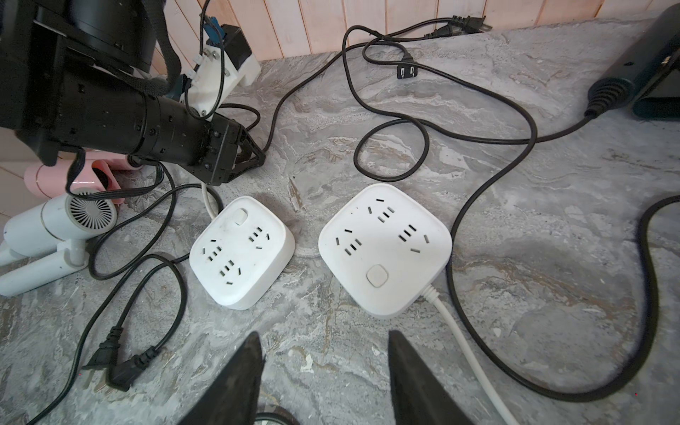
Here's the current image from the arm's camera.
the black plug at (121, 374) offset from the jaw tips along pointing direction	7.6 centimetres
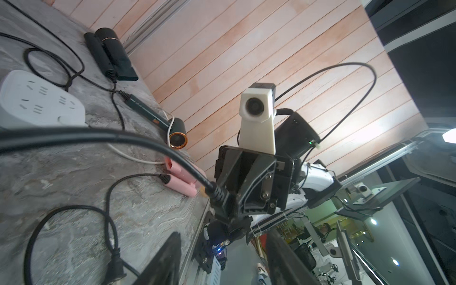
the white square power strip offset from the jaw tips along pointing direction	16.8 centimetres
